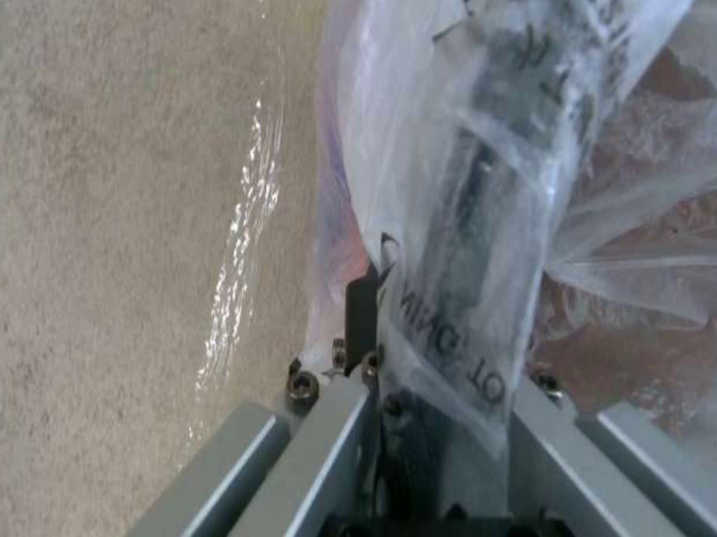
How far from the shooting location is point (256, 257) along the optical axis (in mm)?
428

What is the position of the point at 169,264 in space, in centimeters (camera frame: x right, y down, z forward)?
(-20.9, -0.3, 41.6)

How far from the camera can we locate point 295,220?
43.2cm

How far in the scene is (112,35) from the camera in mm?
396

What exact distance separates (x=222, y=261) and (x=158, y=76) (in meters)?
0.163

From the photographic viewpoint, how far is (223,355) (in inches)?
16.89

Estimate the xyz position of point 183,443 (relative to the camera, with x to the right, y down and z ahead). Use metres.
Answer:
(-0.199, 0.150, 0.426)

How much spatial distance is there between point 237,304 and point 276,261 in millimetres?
57

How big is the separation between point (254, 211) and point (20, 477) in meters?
0.326

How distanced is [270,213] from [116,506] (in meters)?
0.293

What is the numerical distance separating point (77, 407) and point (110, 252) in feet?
0.430

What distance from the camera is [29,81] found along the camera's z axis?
0.388 metres

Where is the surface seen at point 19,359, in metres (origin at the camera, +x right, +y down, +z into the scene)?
(-0.363, 0.073, 0.400)

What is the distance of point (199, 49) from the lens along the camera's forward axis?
408 mm

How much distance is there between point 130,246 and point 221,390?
15.5cm

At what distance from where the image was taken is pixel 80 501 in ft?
1.321

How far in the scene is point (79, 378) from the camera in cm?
40.6

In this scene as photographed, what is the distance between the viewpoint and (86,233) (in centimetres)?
40.3
